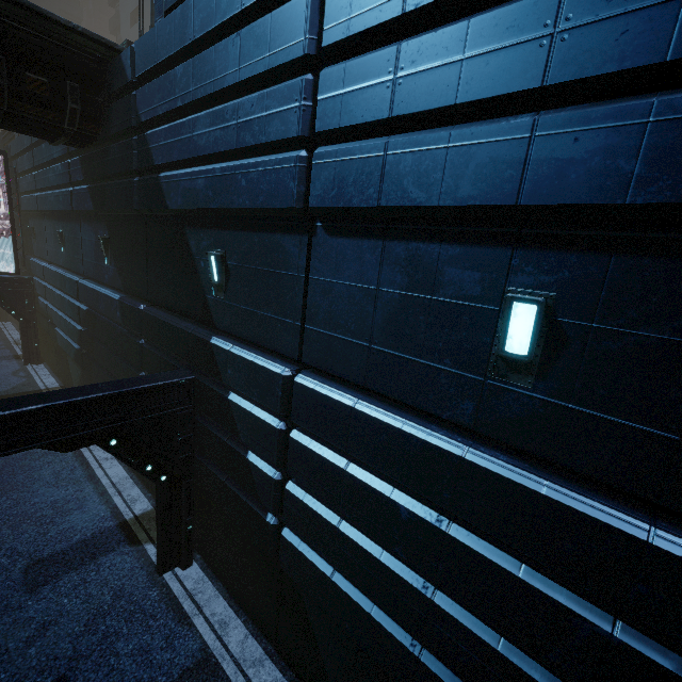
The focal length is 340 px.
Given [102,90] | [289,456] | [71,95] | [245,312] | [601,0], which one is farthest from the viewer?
[102,90]

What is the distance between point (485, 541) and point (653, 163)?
3.66 metres

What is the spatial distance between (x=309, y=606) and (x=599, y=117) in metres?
7.58

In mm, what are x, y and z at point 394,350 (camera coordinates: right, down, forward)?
(670, 113, 4246)

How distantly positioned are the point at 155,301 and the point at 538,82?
887 cm

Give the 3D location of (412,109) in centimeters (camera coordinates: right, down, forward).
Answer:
(75, -241, 354)

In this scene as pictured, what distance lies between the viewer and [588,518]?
2912 millimetres

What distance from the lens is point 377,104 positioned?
380 cm

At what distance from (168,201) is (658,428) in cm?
854

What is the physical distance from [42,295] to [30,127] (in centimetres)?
1146

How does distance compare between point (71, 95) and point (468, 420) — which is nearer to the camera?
point (468, 420)

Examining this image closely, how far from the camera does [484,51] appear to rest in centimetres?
305

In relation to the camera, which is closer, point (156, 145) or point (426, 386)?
point (426, 386)

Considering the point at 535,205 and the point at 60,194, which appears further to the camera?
the point at 60,194

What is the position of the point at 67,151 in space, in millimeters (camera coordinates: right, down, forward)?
(-9450, -6539, 11789)

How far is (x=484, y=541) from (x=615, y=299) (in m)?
2.70

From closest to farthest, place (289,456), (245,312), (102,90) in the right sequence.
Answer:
(289,456) → (245,312) → (102,90)

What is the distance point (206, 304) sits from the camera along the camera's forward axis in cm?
714

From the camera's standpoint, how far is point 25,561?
805cm

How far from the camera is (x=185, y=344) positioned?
7477 millimetres

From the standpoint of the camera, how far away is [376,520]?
445 cm

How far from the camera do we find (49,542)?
338 inches

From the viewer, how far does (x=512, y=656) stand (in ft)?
11.5
